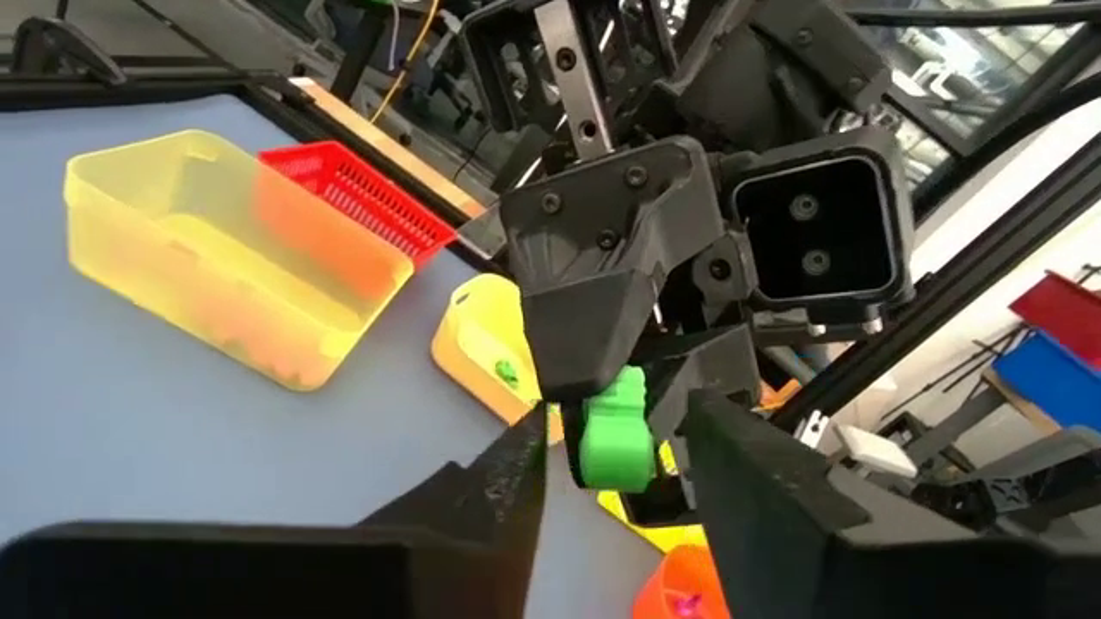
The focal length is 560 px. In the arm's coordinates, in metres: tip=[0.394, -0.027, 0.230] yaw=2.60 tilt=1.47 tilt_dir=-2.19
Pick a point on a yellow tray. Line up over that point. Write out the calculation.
Yellow tray: pixel (484, 317)
Going straight down, the gripper lands at: (606, 412)
Gap right in the picture ≈ 0.039 m, after correcting for the viewing angle (in raw pixels, the point is left of the landing spot)
Gap up in the picture ≈ 0.381 m
Picture right, in the arm's axes = (cos(yaw), sin(yaw)) = (cos(2.60), sin(2.60)) = (-0.857, 0.516)
Picture up, in the arm's axes = (-sin(yaw), cos(yaw)) = (-0.516, -0.857)
Move = gap right × picture right + gap up × picture up = 0.039 × (-0.857, 0.516) + 0.381 × (-0.516, -0.857) = (-0.230, -0.306) m
Goal = tip + move = (0.394, -0.027) + (-0.230, -0.306) = (0.164, -0.333) m
Length of the move = √((-0.230)² + (-0.306)²) = 0.383 m
Lined up to begin with (within 0.02 m)? 0.383 ≥ 0.02, so no
